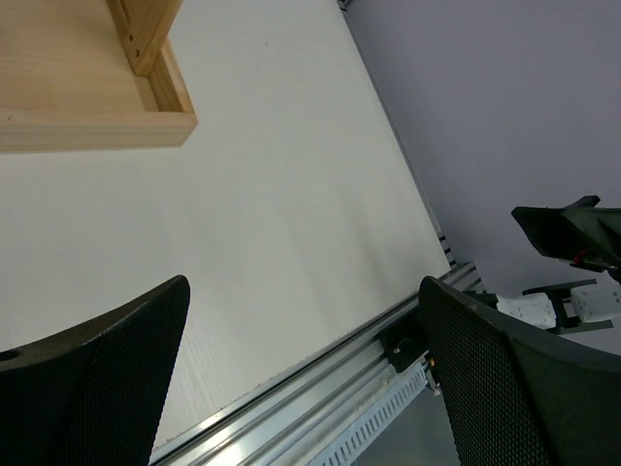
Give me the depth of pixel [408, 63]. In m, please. It's roughly 0.88 m from the lens.
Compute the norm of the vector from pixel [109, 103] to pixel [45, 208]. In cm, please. roughly 14 cm
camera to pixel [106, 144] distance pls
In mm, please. The camera is 397 mm from pixel [106, 144].
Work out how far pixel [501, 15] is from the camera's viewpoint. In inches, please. Maybe 29 in.
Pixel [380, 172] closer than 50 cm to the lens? no
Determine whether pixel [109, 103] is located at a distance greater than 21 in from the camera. no
